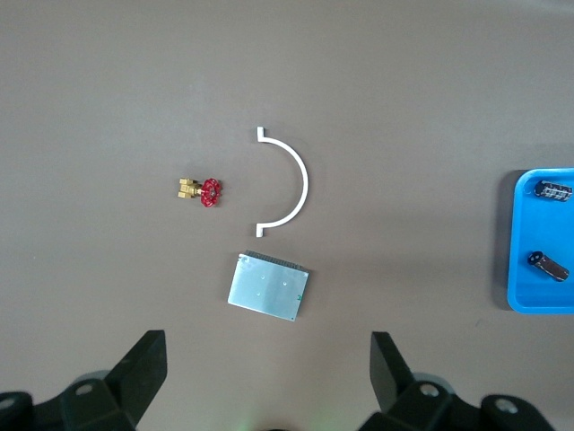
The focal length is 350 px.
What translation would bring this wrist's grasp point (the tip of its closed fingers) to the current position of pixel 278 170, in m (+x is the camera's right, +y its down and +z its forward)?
(-0.011, -0.153, 0.478)

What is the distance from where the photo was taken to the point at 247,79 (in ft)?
2.035

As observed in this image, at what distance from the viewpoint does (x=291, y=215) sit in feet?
2.061

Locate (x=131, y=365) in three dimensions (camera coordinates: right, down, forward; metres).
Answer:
(-0.055, 0.051, 0.120)

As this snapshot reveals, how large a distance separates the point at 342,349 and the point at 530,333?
36.5cm

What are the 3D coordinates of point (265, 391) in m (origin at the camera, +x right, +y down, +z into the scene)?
(-0.051, 0.352, 0.711)

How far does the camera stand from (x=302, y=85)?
618 millimetres

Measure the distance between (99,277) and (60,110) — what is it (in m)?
0.326

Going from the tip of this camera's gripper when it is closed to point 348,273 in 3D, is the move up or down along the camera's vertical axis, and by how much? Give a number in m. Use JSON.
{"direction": "down", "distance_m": 0.041}

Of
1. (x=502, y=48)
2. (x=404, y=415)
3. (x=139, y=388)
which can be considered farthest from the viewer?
(x=502, y=48)

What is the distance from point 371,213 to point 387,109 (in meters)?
0.187

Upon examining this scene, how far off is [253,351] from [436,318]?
0.366 metres

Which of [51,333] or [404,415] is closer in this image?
[404,415]

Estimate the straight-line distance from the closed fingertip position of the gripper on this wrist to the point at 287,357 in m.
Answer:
0.576

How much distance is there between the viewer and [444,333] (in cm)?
67.5

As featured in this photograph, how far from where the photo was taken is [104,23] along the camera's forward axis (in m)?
0.617

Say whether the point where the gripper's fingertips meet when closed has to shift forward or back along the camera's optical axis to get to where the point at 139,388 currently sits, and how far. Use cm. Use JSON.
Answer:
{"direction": "back", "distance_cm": 3.9}

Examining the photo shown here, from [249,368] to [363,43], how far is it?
0.653 m

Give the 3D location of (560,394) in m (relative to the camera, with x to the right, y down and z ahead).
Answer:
(0.533, 0.346, 0.683)

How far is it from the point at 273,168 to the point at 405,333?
1.344 feet

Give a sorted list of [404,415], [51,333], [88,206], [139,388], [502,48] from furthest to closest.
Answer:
1. [51,333]
2. [88,206]
3. [502,48]
4. [139,388]
5. [404,415]

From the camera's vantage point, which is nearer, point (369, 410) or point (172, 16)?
point (172, 16)

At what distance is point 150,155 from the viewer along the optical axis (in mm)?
649

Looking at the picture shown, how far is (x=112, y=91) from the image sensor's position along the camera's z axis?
0.634 m

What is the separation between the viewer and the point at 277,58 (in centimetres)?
61.3

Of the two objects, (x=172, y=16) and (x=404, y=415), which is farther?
(x=172, y=16)

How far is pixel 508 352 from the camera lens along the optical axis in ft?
2.214
